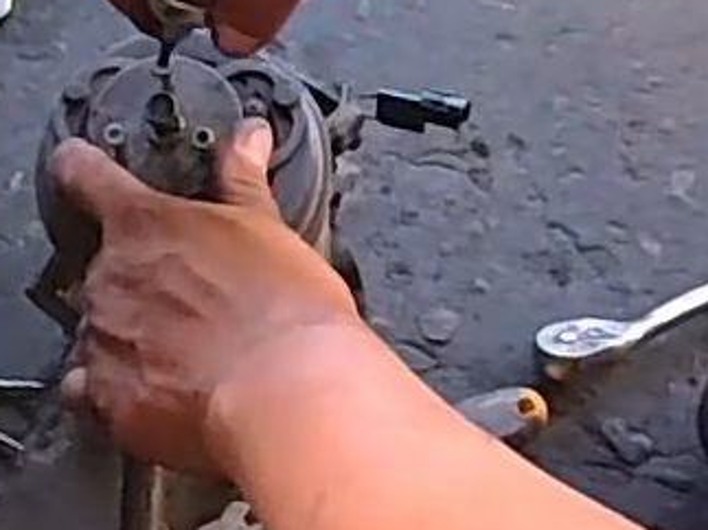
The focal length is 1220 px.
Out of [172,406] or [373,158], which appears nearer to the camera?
[172,406]

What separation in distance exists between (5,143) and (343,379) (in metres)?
0.432

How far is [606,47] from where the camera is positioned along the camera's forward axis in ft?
2.519

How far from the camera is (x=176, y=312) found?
38.8 centimetres

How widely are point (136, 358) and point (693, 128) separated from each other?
46.1 cm

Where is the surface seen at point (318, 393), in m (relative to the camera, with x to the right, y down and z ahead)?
(-0.010, 0.034, 0.325)

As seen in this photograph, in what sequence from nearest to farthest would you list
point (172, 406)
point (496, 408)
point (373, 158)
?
point (172, 406), point (496, 408), point (373, 158)

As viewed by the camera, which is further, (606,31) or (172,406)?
(606,31)

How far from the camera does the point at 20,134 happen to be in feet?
2.291

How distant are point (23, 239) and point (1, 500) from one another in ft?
0.485

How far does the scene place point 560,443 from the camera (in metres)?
0.688

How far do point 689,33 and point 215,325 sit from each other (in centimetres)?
49.1

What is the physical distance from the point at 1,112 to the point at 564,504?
517mm

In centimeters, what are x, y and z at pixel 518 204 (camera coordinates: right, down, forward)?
(9.2, -3.5, 72.8)

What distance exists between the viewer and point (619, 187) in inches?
29.15

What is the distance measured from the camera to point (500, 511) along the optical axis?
0.858 ft

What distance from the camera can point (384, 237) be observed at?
0.705 metres

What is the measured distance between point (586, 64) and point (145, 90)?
1.203 feet

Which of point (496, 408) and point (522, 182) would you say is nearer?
point (496, 408)

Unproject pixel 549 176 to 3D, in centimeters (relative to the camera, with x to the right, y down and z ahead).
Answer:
(11.1, -5.2, 73.7)

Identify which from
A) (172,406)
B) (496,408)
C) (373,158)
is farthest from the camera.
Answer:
(373,158)

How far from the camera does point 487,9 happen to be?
2.514 feet

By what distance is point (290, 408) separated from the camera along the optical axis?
327 mm
